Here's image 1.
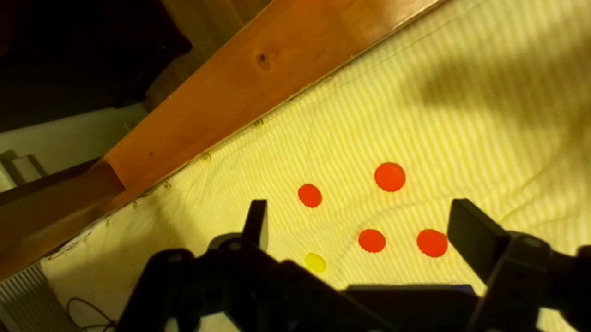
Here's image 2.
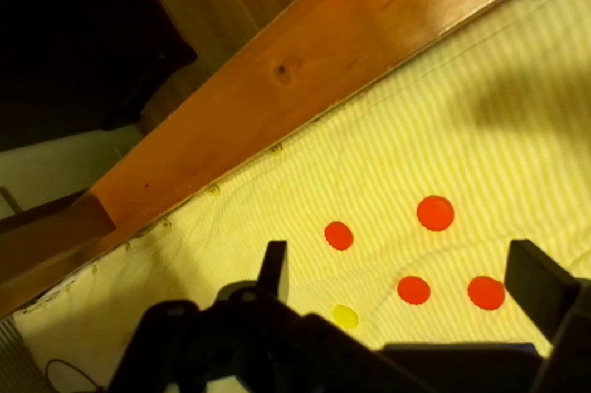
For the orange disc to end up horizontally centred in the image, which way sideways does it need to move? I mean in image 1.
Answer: left
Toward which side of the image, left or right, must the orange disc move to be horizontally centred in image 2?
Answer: left
